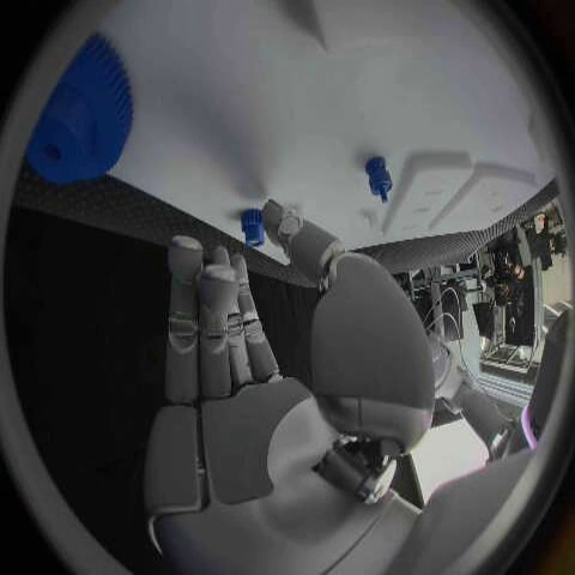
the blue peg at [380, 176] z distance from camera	76 millimeters
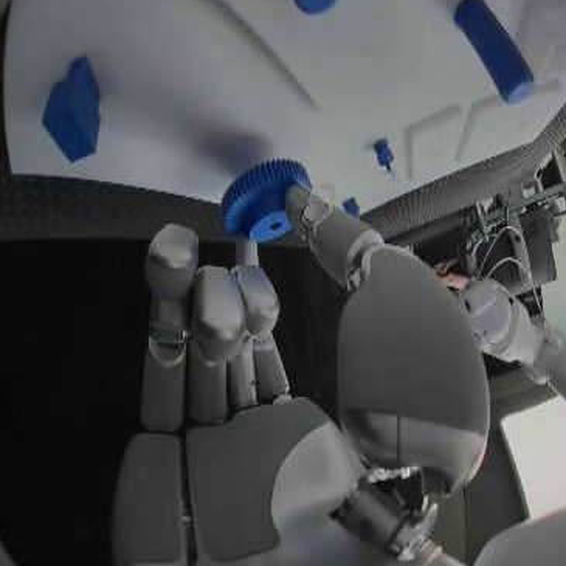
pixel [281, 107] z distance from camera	102 millimeters
